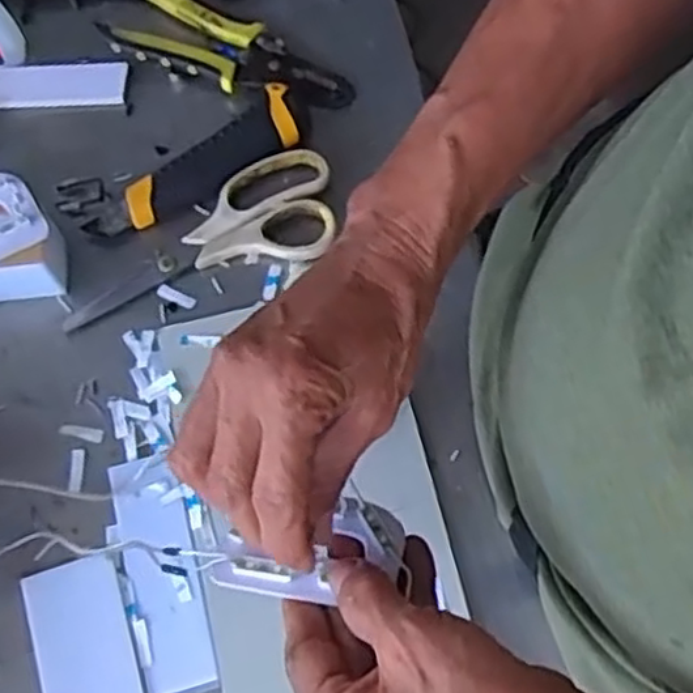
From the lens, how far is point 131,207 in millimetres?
570

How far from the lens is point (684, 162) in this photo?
28.1cm

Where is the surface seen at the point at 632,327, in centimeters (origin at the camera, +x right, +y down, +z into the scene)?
(9.4, -0.6, 28.1)

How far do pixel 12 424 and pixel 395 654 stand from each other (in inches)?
12.73

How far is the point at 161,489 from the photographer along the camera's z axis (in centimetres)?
51.3

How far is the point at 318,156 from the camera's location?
584 mm

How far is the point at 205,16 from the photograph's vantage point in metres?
0.624

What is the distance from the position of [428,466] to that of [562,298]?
0.206 m

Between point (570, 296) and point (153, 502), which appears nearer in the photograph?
point (570, 296)

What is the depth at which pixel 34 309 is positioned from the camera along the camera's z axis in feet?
1.866

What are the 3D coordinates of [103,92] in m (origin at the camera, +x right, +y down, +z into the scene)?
(-0.162, -0.172, 0.620)

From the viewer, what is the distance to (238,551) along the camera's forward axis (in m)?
0.388

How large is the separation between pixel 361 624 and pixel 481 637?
0.048 meters

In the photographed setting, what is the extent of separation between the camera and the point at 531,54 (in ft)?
1.169

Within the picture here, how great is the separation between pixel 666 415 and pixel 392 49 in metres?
0.438

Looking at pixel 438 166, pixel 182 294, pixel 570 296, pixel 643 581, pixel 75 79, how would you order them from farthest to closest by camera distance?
pixel 75 79, pixel 182 294, pixel 438 166, pixel 570 296, pixel 643 581

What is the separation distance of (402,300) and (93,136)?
1.123ft

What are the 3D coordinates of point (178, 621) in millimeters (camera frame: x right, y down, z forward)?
(-92, 153, 488)

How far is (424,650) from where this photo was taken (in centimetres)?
30.3

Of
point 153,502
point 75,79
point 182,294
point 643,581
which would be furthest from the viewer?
point 75,79

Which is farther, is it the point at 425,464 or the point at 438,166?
the point at 425,464

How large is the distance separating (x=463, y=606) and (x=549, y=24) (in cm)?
30.4

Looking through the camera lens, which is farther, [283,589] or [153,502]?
[153,502]
